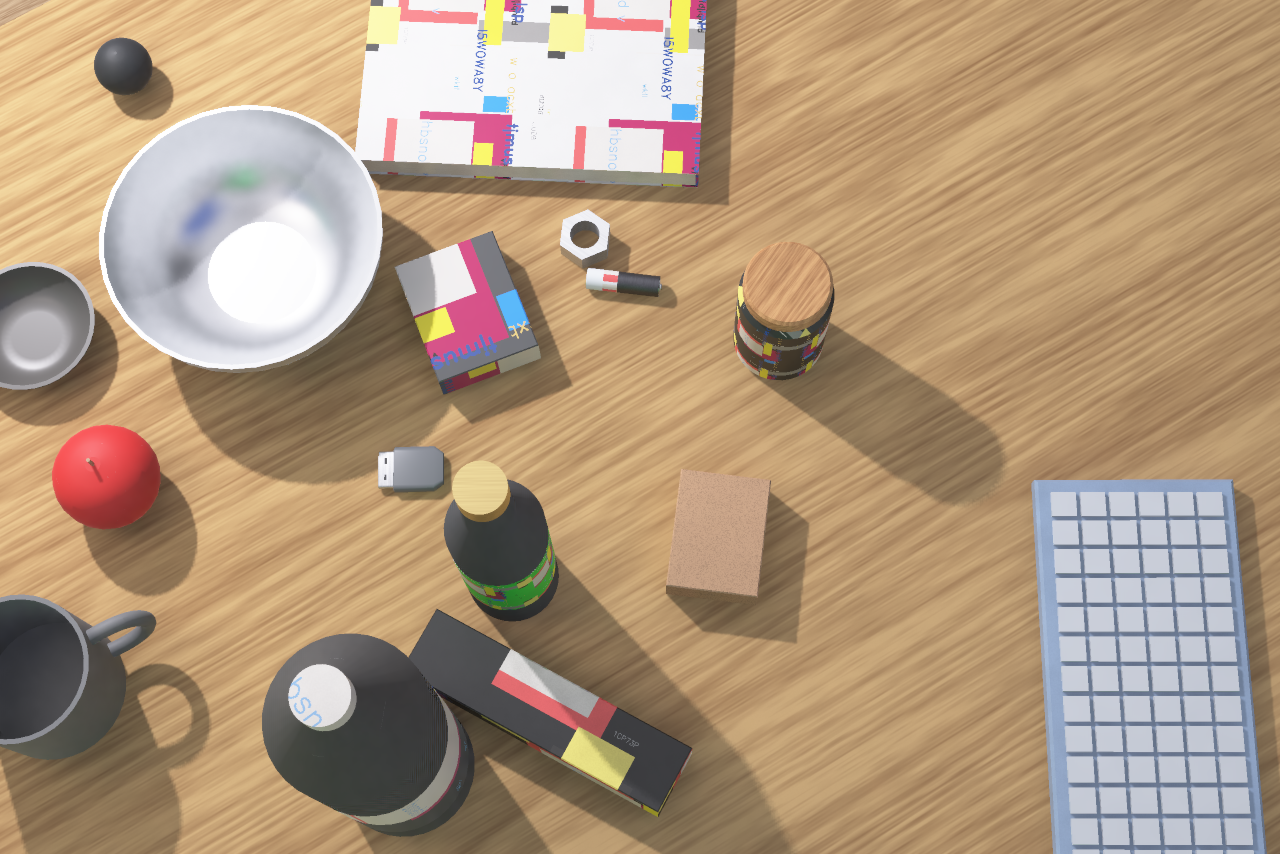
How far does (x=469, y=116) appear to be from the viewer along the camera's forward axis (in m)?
1.292

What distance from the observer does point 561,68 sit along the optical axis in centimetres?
130.2

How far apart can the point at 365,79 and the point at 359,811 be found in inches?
21.31

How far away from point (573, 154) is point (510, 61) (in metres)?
0.084

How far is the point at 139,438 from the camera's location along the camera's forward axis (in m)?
1.209

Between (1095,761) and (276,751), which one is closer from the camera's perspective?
(276,751)

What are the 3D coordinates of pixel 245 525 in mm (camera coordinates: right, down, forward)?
(-261, 65, 1235)

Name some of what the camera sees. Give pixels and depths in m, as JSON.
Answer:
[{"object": "jar", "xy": [783, 310], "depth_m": 1.157}, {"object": "bottle", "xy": [500, 543], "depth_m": 1.055}]

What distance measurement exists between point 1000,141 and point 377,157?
0.434 meters

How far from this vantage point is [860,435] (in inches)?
49.13

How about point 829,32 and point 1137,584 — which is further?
point 829,32

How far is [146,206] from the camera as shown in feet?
4.126

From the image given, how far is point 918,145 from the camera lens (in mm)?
1307

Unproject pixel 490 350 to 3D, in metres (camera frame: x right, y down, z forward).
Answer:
(-0.099, -0.051, 1.238)

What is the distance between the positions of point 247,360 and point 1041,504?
0.532 metres

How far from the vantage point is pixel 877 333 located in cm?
126.8

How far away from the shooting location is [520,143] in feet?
4.218

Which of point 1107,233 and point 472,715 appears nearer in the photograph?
point 472,715
